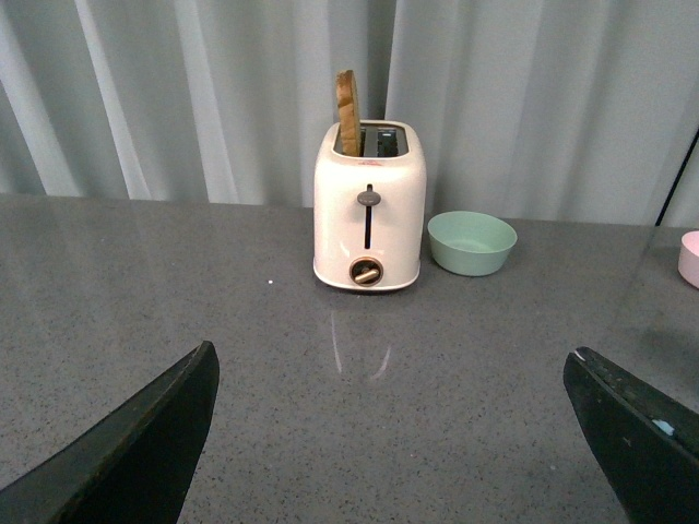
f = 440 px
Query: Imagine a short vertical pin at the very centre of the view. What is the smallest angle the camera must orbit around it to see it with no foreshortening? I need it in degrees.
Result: 30
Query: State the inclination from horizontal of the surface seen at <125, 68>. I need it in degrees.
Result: 88
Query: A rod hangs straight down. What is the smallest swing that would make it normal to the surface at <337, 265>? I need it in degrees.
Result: 89
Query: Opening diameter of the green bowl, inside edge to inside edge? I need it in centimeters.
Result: 11.9
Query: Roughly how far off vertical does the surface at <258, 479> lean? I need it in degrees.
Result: 90
